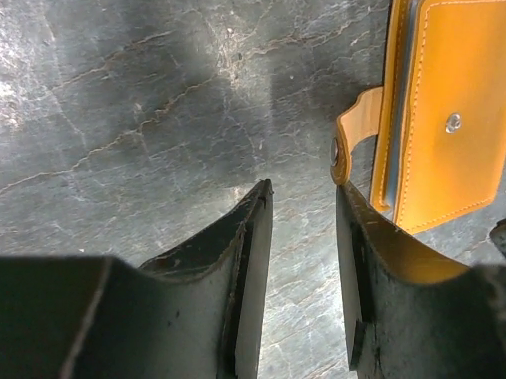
(1) When the round metal stud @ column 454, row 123 is dragged toward the photo's centre, which side of it trails, right or left?
Solution: right
(2) Does the round metal stud fall inside the right half of the frame?
Solution: yes
